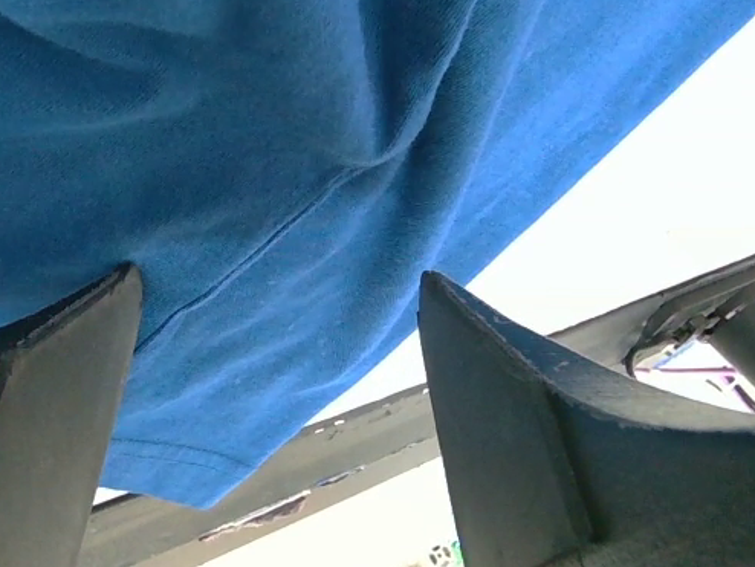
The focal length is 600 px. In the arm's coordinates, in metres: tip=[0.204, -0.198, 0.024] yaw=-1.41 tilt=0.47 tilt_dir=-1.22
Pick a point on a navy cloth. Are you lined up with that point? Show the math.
Navy cloth: pixel (303, 95)
Where the gripper would land: (261, 257)
Offset right in the image ~ 0.012 m
Offset up in the image ~ 0.048 m
Image right, in the arm's axes = (cos(yaw), sin(yaw)) = (cos(-1.41), sin(-1.41)) = (0.160, -0.987)
Image up, in the arm's axes = (-sin(yaw), cos(yaw)) = (0.987, 0.160)
Move = offset right * image right + offset up * image up = 0.012 * (0.160, -0.987) + 0.048 * (0.987, 0.160) = (0.049, -0.004) m
Goal = tip + move = (0.204, -0.198) + (0.049, -0.004) = (0.253, -0.202) m
Length of the move = sqrt(0.049**2 + (-0.004)**2) = 0.049 m
Lined up (within 0.02 m)? 0.049 >= 0.02, so no
